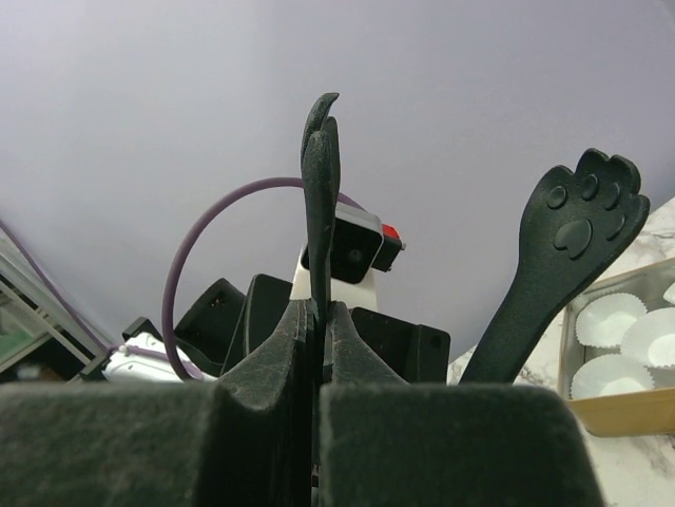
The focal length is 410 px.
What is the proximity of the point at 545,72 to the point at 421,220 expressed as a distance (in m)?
0.295

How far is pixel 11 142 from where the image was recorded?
0.676 meters

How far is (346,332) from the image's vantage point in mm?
109

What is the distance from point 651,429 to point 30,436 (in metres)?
0.503

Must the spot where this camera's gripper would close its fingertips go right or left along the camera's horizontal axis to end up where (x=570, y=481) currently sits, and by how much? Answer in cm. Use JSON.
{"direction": "right", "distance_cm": 2.2}

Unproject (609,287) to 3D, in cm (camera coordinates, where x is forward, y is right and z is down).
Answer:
(52.1, 34.1, 4.0)

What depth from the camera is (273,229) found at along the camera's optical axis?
70.2cm

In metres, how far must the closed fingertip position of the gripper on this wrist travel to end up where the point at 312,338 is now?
0.040

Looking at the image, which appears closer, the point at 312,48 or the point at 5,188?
the point at 312,48

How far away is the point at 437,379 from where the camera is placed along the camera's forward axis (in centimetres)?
22.8

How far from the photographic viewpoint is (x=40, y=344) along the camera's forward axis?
2.476 m

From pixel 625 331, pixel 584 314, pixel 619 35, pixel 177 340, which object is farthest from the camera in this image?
pixel 619 35

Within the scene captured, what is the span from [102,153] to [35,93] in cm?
13.4

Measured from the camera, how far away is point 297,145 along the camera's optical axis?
0.664 meters

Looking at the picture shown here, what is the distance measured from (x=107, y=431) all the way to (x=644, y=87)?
32.57 inches

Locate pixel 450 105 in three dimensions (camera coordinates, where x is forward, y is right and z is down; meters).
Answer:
(0.647, 0.173, -0.238)

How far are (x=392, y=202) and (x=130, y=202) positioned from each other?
443 millimetres

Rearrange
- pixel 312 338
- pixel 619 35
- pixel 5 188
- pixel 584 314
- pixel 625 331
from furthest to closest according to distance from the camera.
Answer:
pixel 5 188 → pixel 619 35 → pixel 584 314 → pixel 625 331 → pixel 312 338

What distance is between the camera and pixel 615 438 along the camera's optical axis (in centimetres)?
41.5

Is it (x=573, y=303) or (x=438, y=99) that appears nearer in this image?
(x=573, y=303)

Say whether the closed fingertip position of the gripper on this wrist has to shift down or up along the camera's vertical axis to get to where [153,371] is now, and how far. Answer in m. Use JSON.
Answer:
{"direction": "down", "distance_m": 0.101}

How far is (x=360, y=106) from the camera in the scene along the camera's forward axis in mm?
648

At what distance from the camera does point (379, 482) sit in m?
0.029

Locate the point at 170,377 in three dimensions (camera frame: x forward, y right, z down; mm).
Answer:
(422, -175, 124)

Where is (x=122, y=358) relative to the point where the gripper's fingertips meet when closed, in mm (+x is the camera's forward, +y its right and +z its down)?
(302, -234, 92)

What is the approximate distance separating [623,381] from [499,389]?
53.4cm

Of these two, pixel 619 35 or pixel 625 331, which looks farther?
pixel 619 35
